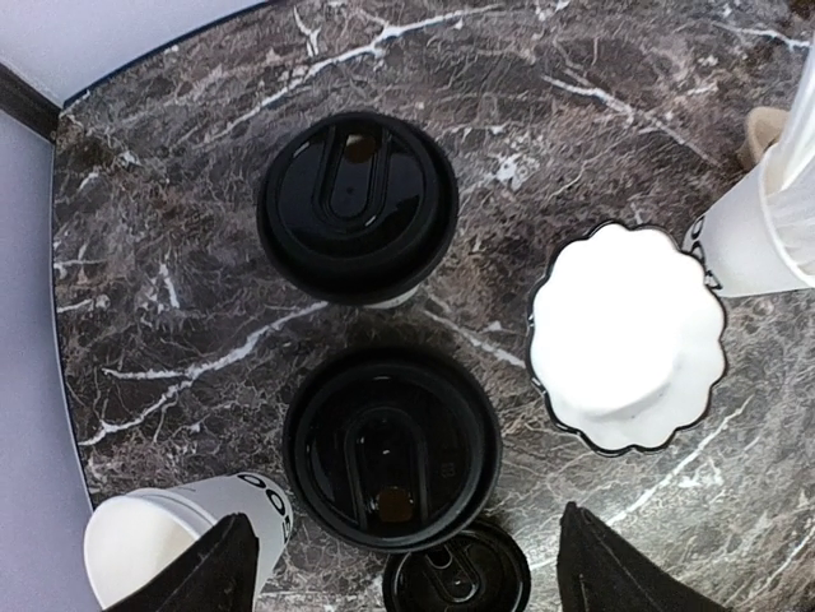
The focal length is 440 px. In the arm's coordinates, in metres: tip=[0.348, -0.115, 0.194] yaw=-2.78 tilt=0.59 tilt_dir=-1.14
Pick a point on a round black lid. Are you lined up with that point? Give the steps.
Round black lid: at (391, 436)
Going straight down, the gripper lands at: (414, 481)
Offset right in the picture: about -0.008 m
Offset up in the picture: about 0.017 m
Picture right, in the arm's axes = (cos(yaw), sin(yaw)) = (cos(-2.78), sin(-2.78)) = (-0.935, -0.354)
Picture up, in the arm's axes = (-sin(yaw), cos(yaw)) = (0.354, -0.935)
Move = offset right * picture right + offset up * picture up = -0.008 * (-0.935, -0.354) + 0.017 * (0.354, -0.935) = (0.013, -0.013) m
Goal = tip + move = (0.348, -0.115) + (0.013, -0.013) = (0.361, -0.128) m
Distance to move = sqrt(0.013^2 + (-0.013)^2) = 0.018 m
Lined up (within 0.02 m)? 0.018 < 0.02, so yes
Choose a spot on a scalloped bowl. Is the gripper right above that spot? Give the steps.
Scalloped bowl: at (627, 353)
Going straight down, the gripper lands at: (414, 481)
Offset right in the picture: about 0.139 m
Offset up in the picture: about 0.048 m
Picture right, in the arm's axes = (cos(yaw), sin(yaw)) = (cos(-2.78), sin(-2.78)) = (-0.935, -0.354)
Picture up, in the arm's axes = (-sin(yaw), cos(yaw)) = (0.354, -0.935)
Move = offset right * picture right + offset up * picture up = 0.139 * (-0.935, -0.354) + 0.048 * (0.354, -0.935) = (-0.113, -0.094) m
Goal = tip + move = (0.348, -0.115) + (-0.113, -0.094) = (0.235, -0.209) m
Distance to move = sqrt((-0.113)^2 + (-0.094)^2) = 0.147 m
Lined up (within 0.02 m)? 0.147 >= 0.02, so no
